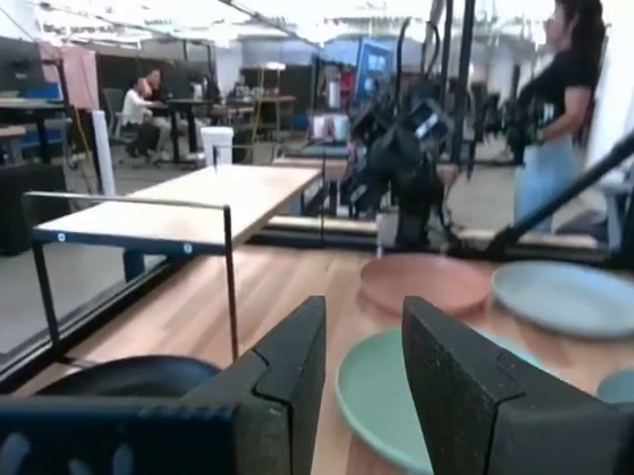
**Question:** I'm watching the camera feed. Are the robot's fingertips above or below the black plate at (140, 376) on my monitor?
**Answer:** above

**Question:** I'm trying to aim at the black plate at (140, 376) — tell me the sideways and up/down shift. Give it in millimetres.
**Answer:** left 189 mm, down 201 mm

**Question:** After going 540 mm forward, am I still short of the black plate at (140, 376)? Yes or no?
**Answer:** no

